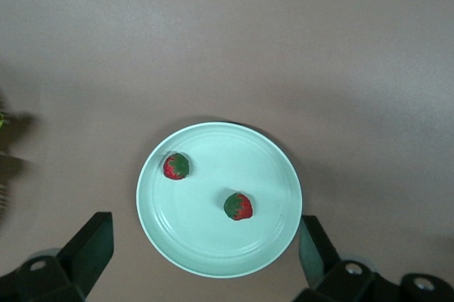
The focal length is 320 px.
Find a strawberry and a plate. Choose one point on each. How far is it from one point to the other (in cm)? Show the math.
Strawberry: pixel (237, 205), depth ~ 37.1 cm
Plate: pixel (186, 224), depth ~ 40.6 cm
Gap across the image ~ 7.3 cm
Depth gap = 40.6 - 37.1 = 3.5 cm
Straight-line distance = sqrt(gap across the image**2 + depth gap**2) = sqrt(7.3**2 + 3.5**2) = 8.1 cm
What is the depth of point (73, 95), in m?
0.391
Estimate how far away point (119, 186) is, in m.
0.409
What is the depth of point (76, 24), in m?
0.375
